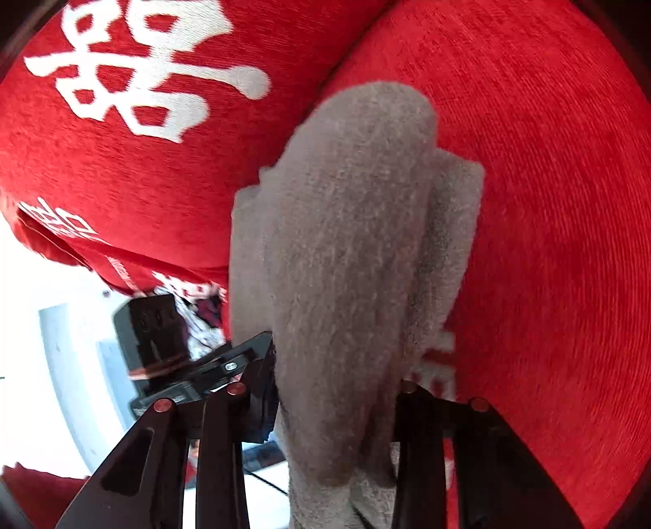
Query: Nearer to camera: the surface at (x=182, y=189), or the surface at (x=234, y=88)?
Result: The surface at (x=234, y=88)
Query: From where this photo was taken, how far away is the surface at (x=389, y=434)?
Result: About 0.068 m
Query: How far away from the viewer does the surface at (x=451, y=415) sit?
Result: About 0.062 m
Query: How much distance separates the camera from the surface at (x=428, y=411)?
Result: About 0.064 m
